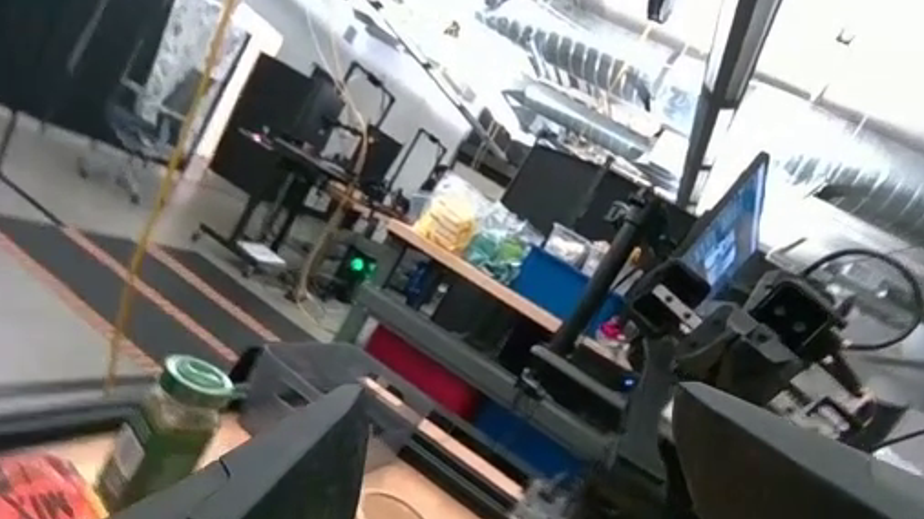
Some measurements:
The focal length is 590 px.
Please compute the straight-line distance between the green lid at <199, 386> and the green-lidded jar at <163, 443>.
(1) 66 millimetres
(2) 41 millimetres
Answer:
(2)
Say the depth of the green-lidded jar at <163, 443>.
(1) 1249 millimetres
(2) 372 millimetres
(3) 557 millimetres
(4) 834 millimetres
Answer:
(2)
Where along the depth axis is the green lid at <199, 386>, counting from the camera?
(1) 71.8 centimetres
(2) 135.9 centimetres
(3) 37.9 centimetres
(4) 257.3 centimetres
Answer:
(3)
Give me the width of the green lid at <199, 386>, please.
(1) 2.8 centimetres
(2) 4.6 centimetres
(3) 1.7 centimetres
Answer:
(2)
